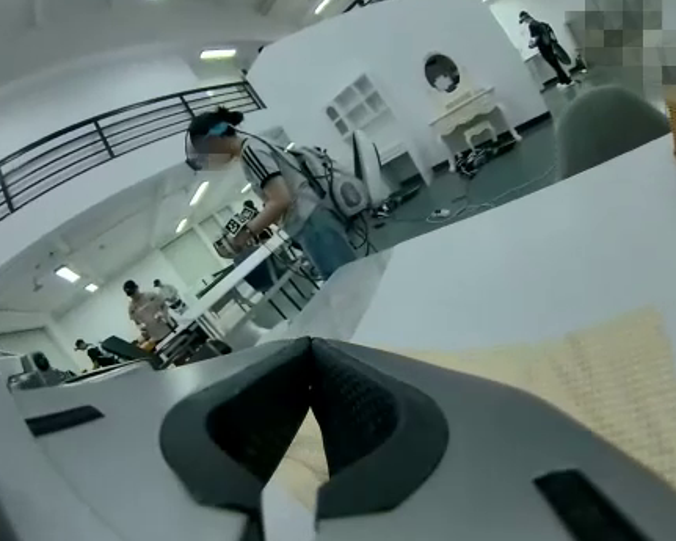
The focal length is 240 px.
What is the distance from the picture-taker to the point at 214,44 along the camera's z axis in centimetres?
334.0

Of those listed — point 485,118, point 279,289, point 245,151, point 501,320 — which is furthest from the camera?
point 485,118

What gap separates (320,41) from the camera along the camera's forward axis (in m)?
2.67

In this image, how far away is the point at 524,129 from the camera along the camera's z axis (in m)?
2.44

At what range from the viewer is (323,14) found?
4.72 metres

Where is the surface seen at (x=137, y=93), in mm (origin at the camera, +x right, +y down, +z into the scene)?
(-3205, -2698, 2311)

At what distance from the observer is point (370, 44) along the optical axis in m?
2.49

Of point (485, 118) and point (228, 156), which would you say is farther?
point (485, 118)

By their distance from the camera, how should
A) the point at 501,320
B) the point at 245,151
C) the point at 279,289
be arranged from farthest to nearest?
the point at 279,289
the point at 245,151
the point at 501,320

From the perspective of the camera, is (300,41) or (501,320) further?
(300,41)

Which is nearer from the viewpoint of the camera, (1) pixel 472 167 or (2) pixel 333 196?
(2) pixel 333 196

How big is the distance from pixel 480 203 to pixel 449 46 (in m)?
2.35

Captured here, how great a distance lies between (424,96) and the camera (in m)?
2.73

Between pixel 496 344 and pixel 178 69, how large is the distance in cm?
552.7

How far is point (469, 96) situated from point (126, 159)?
186.04 inches

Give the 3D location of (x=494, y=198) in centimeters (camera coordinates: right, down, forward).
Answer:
(140.5, -58.4, 185.1)

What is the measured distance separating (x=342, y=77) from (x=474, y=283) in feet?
13.12

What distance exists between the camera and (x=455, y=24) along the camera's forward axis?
1.94 m

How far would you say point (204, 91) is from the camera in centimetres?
313.8

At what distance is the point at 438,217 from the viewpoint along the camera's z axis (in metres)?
2.24

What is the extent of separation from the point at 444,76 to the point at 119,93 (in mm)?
4950

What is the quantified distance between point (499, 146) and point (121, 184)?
4.81 m

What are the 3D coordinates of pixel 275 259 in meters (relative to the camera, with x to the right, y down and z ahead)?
(-0.571, -0.092, 2.117)
